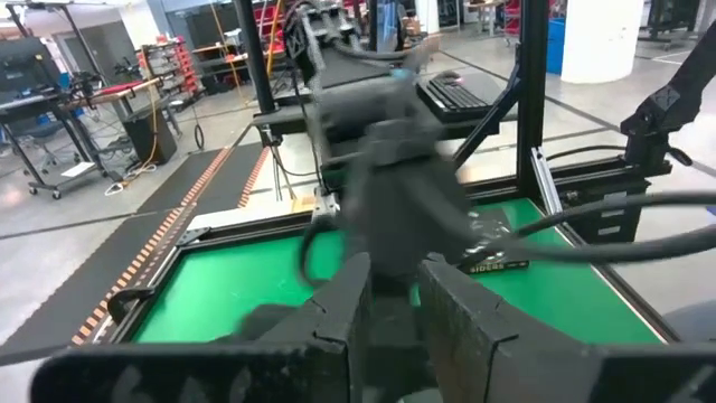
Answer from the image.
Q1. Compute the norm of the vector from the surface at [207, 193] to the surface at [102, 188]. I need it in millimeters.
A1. About 1701 mm

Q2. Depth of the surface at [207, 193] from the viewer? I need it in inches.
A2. About 141.9 in

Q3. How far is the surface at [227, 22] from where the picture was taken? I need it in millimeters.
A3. About 5539 mm

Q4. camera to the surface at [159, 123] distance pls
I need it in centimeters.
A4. About 478.2 cm

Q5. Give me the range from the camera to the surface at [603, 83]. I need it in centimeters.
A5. About 423.8 cm

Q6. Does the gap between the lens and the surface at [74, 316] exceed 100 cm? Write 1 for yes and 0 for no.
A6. 1

